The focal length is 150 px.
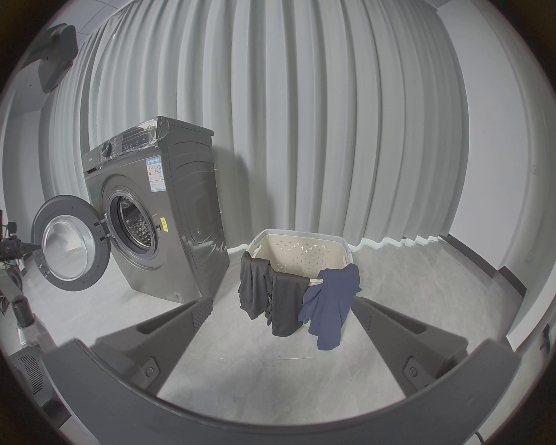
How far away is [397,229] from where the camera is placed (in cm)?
112.3

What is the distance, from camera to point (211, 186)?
0.734 m

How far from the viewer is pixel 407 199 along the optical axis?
0.998 m

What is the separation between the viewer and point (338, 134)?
0.847m

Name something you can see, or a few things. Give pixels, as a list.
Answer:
- dark skirting board (483,264)
- plain white wall (493,174)

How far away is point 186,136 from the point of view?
0.479 m

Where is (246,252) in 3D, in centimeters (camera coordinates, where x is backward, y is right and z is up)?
(-54.8, -11.9, -11.4)

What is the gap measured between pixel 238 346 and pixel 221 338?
0.286 feet

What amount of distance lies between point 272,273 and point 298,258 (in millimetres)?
279

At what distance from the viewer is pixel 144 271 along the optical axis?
0.581m

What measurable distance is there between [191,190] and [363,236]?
4.289 feet

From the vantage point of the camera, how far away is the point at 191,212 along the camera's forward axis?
0.560 metres

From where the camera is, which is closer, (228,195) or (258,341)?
(258,341)

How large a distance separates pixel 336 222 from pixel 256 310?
2.748 ft

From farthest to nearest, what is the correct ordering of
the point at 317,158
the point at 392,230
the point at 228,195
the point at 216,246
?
1. the point at 392,230
2. the point at 228,195
3. the point at 317,158
4. the point at 216,246

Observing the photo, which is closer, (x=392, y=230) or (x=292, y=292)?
(x=292, y=292)

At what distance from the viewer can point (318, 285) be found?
45.0cm

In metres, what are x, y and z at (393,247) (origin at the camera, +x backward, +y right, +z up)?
(-1.124, 1.018, -0.225)
